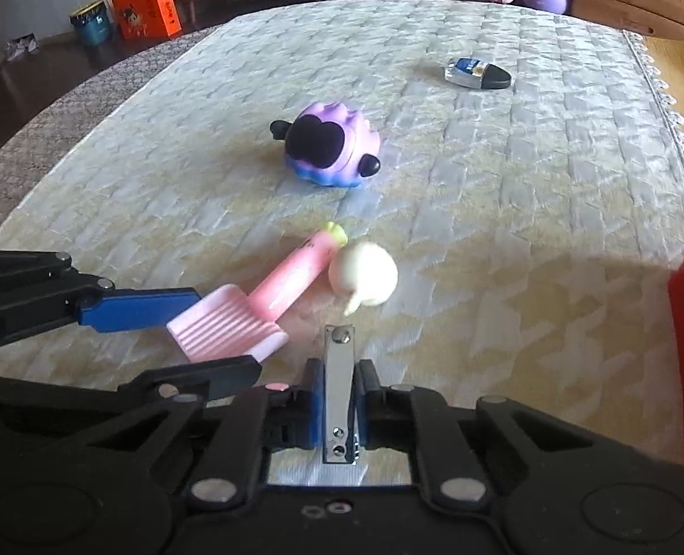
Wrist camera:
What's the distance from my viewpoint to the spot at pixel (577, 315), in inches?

7.0in

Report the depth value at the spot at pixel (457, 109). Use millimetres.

287mm

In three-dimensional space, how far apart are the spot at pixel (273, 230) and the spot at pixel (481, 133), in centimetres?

15.5cm

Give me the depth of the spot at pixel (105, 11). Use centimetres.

206.9cm

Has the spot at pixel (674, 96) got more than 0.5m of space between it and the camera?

no

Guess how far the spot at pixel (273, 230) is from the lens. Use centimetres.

23.3cm

